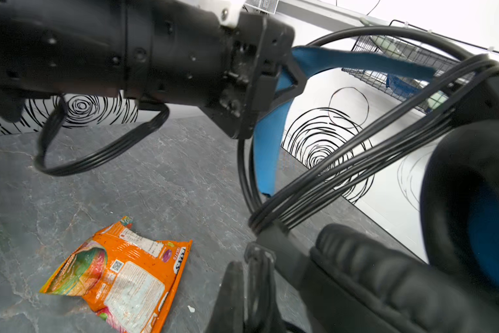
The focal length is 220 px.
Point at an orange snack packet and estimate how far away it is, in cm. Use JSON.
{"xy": [124, 270], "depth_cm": 27.6}
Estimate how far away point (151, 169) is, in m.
0.50
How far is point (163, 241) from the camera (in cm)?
37.5
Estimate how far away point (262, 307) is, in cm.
6.6
